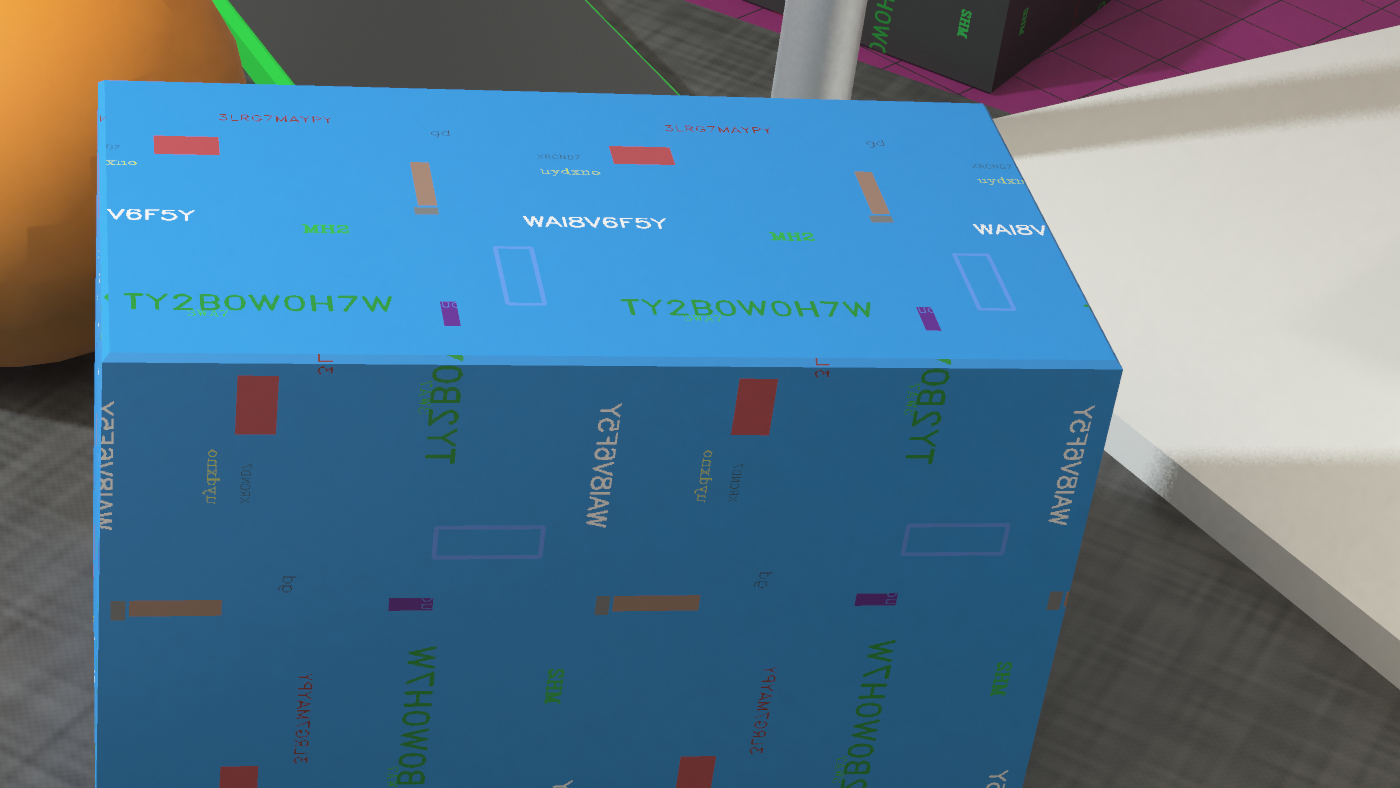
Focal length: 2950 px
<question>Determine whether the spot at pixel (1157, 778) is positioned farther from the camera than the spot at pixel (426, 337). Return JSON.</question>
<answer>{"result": true}</answer>
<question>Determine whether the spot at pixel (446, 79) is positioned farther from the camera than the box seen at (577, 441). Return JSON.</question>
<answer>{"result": true}</answer>
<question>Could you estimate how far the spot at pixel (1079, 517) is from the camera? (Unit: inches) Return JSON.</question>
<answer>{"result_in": 14.3}</answer>
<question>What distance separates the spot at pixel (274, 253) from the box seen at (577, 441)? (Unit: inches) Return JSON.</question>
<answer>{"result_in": 1.7}</answer>
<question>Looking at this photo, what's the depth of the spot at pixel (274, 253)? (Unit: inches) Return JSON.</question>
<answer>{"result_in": 13.7}</answer>
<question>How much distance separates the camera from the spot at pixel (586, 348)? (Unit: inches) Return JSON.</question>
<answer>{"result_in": 13.4}</answer>
